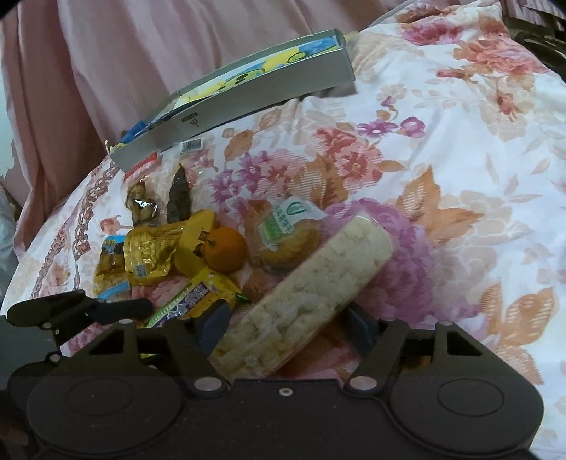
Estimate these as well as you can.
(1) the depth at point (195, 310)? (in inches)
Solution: 7.4 inches.
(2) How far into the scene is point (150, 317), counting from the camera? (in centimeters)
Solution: 20.1 centimeters.
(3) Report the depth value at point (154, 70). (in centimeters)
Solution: 49.9 centimeters.
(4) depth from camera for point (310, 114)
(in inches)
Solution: 9.0 inches.
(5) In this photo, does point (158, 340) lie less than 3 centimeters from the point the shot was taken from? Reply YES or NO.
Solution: NO.
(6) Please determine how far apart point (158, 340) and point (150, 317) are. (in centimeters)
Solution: 14.6 centimeters.
